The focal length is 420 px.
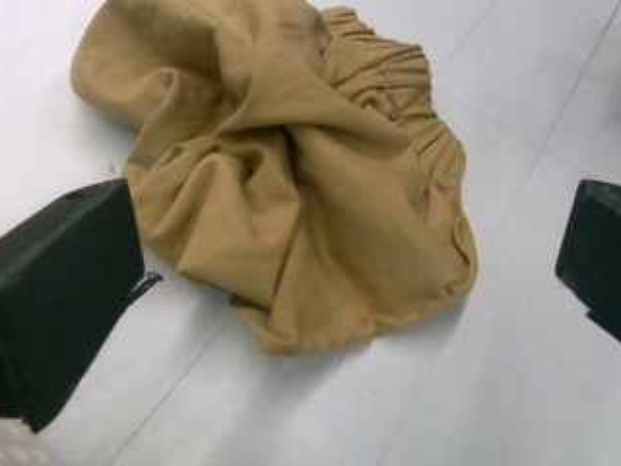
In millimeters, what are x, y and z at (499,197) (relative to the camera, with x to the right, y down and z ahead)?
(119, -23, 261)

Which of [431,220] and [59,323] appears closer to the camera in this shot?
[59,323]

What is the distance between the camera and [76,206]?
0.073 m

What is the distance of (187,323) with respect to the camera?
203 mm

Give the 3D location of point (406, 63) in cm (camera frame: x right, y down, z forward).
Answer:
(5.5, -9.6, 23.7)

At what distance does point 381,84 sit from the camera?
0.229 metres

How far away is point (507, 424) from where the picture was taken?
0.640 ft

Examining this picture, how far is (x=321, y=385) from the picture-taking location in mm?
195

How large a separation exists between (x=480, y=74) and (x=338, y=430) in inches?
10.68

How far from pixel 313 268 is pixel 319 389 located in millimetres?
56

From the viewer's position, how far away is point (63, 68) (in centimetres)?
27.3

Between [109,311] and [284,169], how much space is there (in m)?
0.128

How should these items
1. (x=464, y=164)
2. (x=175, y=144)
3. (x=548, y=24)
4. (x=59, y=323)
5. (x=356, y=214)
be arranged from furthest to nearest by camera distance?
(x=548, y=24), (x=464, y=164), (x=175, y=144), (x=356, y=214), (x=59, y=323)

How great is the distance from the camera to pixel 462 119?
0.291m

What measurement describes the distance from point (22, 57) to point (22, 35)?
0.067 feet

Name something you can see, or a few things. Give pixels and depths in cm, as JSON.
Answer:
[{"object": "tan garment", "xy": [299, 183], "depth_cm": 20.9}]

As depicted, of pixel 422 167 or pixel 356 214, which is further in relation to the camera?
pixel 422 167

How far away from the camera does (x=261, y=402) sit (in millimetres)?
189
